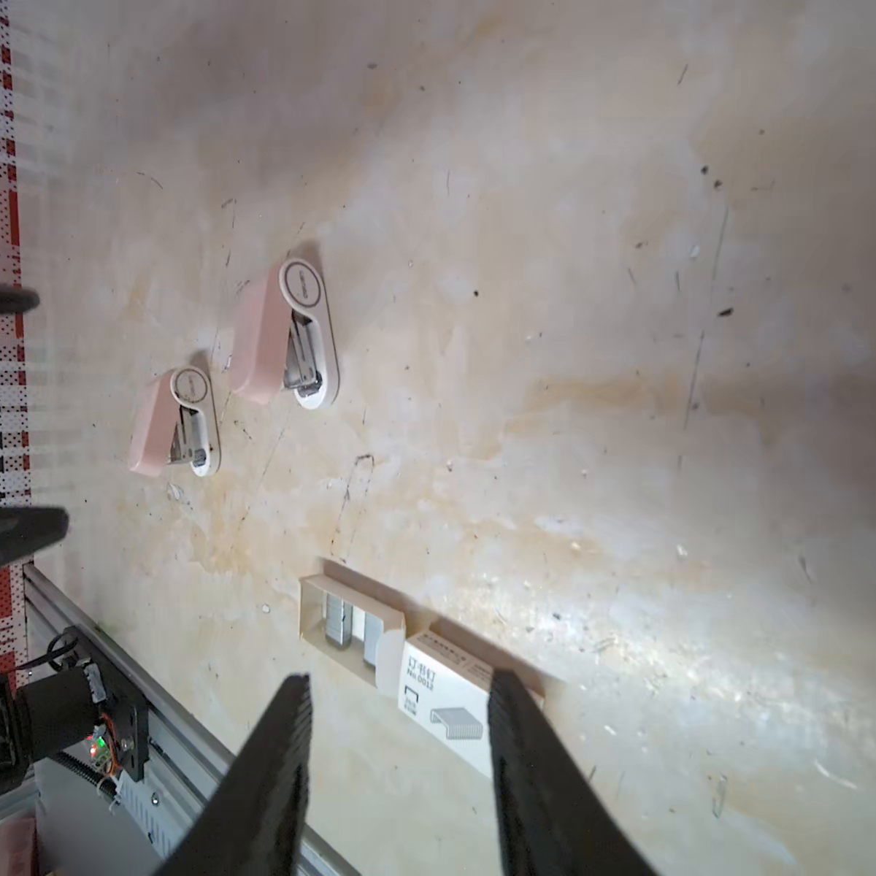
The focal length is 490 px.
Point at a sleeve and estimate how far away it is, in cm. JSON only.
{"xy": [449, 698], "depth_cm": 18.6}
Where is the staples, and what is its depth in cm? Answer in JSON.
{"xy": [343, 626], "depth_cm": 24.0}
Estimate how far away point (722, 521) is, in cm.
13.9
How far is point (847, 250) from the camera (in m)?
0.118
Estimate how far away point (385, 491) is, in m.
0.224
